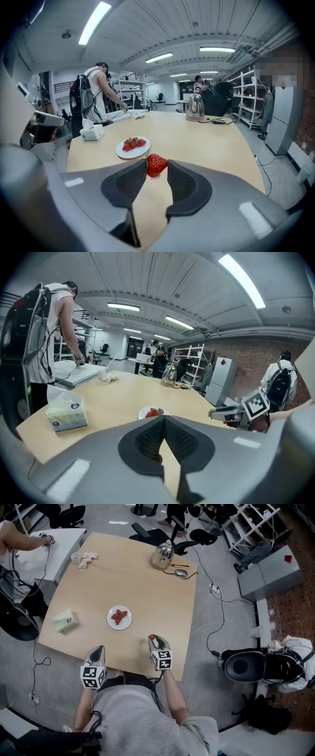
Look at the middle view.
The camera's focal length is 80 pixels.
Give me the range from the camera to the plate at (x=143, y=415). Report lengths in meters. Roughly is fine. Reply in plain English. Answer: Roughly 0.3 meters.
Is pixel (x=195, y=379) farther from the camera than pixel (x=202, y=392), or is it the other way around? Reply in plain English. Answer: It's pixel (x=195, y=379).
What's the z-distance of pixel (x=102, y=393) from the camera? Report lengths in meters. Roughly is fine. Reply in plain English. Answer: Depth: 0.4 meters.
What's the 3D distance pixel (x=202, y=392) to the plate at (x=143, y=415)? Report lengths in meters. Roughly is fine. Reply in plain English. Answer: I get 3.0 meters.
